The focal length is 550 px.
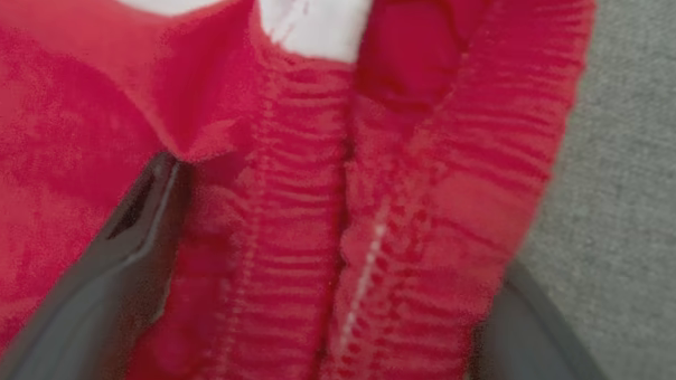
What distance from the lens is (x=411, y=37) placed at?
0.291 ft

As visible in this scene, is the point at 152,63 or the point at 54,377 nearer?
the point at 54,377

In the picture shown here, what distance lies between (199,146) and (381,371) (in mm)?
46

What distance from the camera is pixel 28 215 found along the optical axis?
0.101m

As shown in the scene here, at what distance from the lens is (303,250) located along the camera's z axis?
0.278 ft

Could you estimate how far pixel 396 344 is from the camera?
0.081m

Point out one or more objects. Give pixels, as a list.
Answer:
- gathered elastic band [292,309]

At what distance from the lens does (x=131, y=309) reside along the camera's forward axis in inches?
3.15

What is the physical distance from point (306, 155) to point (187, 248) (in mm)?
27

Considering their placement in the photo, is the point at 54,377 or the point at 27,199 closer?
the point at 54,377

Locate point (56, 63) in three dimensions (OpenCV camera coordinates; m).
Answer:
(-0.057, -0.025, 0.105)

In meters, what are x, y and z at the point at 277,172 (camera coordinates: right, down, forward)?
(-0.010, -0.003, 0.085)

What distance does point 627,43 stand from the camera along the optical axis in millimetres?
101

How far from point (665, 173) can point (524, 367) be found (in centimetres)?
4.8

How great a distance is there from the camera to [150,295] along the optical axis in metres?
0.086

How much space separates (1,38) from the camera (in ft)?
0.352
